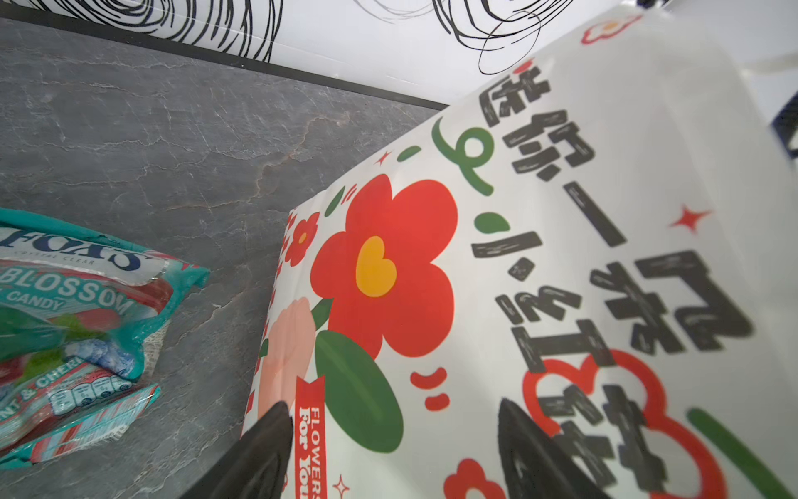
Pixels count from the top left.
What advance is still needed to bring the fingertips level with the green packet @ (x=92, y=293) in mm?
Approximately 70 mm.
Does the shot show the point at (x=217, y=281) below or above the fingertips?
In the shot, the point at (x=217, y=281) is above the fingertips.
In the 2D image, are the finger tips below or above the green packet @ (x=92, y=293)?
In the 2D image, the finger tips are below the green packet @ (x=92, y=293).
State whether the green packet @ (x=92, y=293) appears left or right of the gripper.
From what I can see, left.
